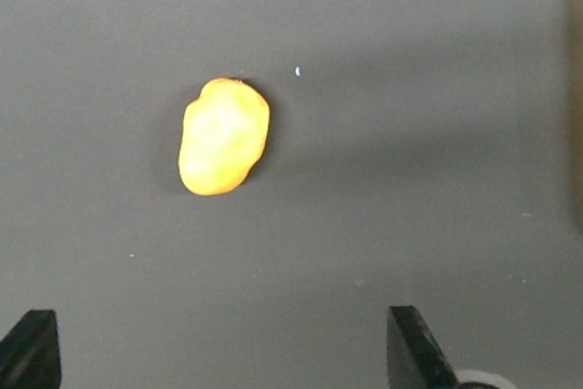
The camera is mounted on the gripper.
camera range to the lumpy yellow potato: 0.43 m
